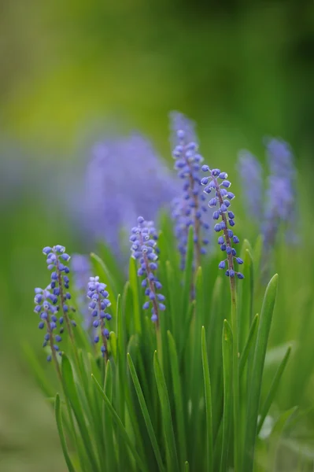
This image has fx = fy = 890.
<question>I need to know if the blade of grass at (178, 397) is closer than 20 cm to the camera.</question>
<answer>No.</answer>
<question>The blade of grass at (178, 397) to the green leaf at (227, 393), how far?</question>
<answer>Roughly 2.5 cm.</answer>
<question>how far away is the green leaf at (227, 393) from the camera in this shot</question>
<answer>It's roughly 36.1 cm from the lens.</answer>
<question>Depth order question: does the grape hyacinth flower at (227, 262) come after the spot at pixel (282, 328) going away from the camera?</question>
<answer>No.</answer>
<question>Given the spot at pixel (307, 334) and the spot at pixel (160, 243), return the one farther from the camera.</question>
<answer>The spot at pixel (307, 334) is the more distant one.</answer>
